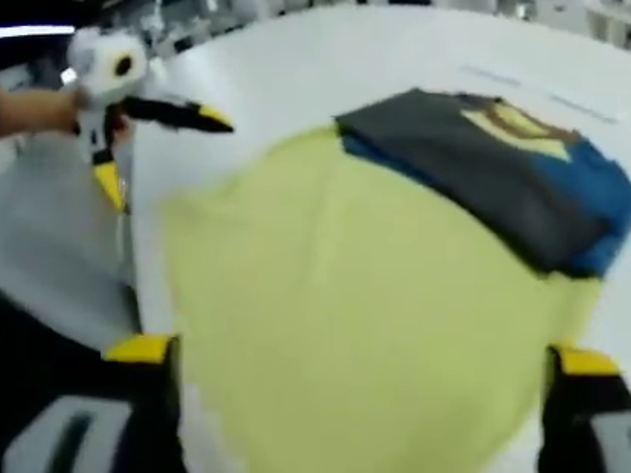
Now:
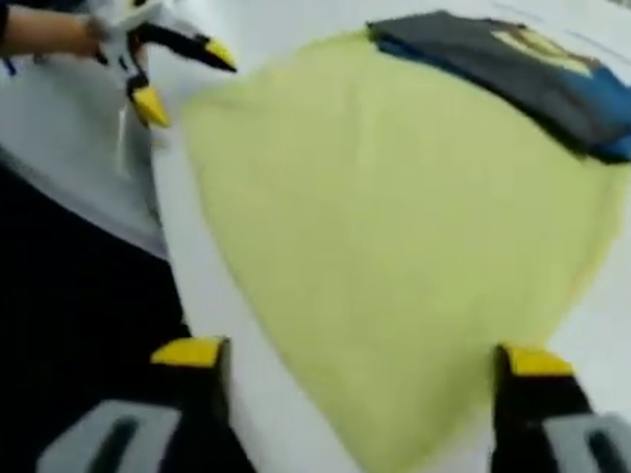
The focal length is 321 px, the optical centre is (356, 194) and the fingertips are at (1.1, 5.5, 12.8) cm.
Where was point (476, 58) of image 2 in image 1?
[441, 157]
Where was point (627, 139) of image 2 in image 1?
[601, 242]
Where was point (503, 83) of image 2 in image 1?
[466, 189]
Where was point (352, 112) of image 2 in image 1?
[310, 237]
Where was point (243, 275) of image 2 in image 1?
[211, 402]
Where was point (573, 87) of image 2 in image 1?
[547, 180]
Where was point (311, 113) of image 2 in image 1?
[272, 237]
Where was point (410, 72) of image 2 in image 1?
[373, 178]
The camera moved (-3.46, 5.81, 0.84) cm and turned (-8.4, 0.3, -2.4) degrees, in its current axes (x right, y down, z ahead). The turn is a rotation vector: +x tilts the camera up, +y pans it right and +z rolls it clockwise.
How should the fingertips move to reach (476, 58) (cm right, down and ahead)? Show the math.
Same point in image 1: (441, 157)
Lens distortion: too large to triangulate
Estimated depth ≈ 28.1 cm
Right of the camera ≈ 11.8 cm
Down from the camera ≈ -13.4 cm
Offset = (right, down, depth) - fingertips = (11.8, -13.4, 28.1) - (1.1, 5.5, 12.8) = (10.7, -18.9, 15.3) cm
Between the fingers? no
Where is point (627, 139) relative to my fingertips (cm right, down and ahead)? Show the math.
Same point in image 1: (601, 242)
Lens distortion: too large to triangulate
Estimated depth ≈ 18.2 cm
Right of the camera ≈ 21.2 cm
Down from the camera ≈ -4.3 cm
Offset = (right, down, depth) - fingertips = (21.2, -4.3, 18.2) - (1.1, 5.5, 12.8) = (20.1, -9.8, 5.4) cm
Between the fingers? no
